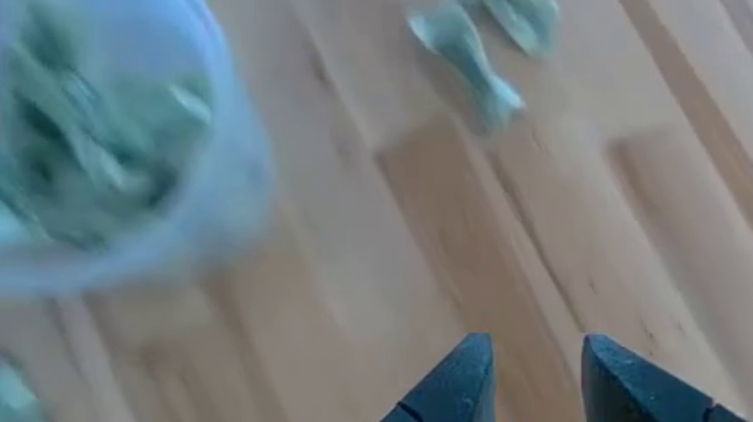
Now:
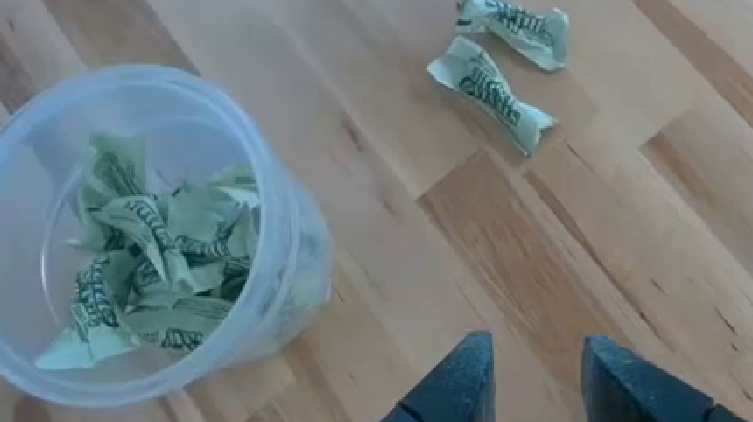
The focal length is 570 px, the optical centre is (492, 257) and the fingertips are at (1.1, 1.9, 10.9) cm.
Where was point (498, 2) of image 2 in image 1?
out of view
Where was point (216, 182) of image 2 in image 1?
[165, 85]
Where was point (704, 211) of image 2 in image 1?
[649, 225]
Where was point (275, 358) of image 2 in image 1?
[189, 284]
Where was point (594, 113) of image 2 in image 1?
[565, 107]
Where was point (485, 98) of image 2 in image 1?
[462, 67]
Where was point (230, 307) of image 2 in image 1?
[153, 220]
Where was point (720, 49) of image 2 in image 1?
[695, 76]
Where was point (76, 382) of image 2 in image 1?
out of view
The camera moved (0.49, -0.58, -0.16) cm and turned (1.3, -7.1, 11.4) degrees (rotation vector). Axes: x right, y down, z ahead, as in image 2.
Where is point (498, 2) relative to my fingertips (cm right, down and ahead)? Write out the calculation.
In image 1: out of view, so can't triangulate
Depth ~ 25.0 cm
Right of the camera = (x - centre x) * depth / focal length = (498 - 492) * 25.0 / 570 = 0.3 cm
Down from the camera = (y - centre y) * depth / focal length = (2 - 257) * 25.0 / 570 = -11.2 cm
Offset = (right, down, depth) - fingertips = (0.3, -11.2, 25.0) - (1.1, 1.9, 10.9) = (-0.8, -13.1, 14.1) cm
Between the fingers? no
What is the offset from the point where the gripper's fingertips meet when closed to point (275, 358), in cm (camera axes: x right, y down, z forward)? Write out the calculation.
In image 1: (189, 284)
Lens distortion: small, but there's too little parallax to triangulate reliably
Depth ~ 25.0 cm
Right of the camera = (x - centre x) * depth / focal length = (275 - 492) * 25.0 / 570 = -9.5 cm
Down from the camera = (y - centre y) * depth / focal length = (358 - 257) * 25.0 / 570 = 4.4 cm
Offset = (right, down, depth) - fingertips = (-9.5, 4.4, 25.0) - (1.1, 1.9, 10.9) = (-10.6, 2.5, 14.1) cm
Between the fingers? no
